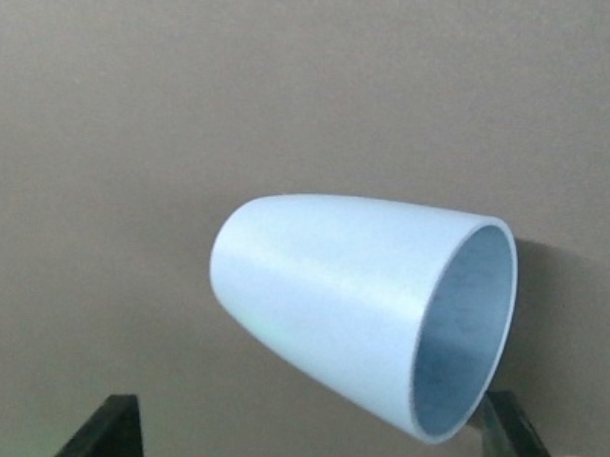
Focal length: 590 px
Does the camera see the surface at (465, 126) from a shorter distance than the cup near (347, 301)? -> No.
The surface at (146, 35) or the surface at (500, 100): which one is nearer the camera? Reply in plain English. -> The surface at (500, 100), I think.
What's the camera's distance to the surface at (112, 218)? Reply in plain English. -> About 36.4 centimeters from the camera.
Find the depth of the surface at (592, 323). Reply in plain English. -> Close to 21.0 centimeters.
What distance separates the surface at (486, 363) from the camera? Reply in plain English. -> It's 20.8 centimeters away.
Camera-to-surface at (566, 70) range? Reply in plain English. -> Maybe 20.7 centimeters.
